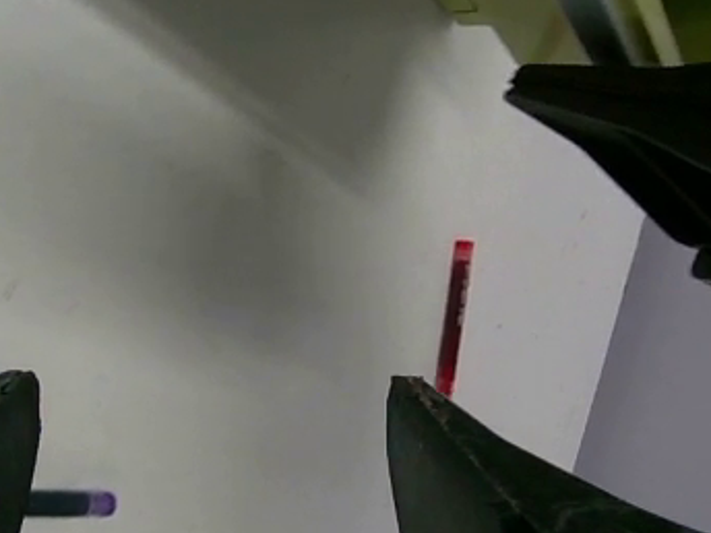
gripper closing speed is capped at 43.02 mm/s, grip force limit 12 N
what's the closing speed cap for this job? 43.02 mm/s
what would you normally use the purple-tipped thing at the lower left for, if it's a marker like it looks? writing or drawing
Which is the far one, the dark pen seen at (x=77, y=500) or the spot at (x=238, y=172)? spot at (x=238, y=172)
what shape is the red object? long, thin and straight
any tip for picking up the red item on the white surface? grip gently across its narrow width
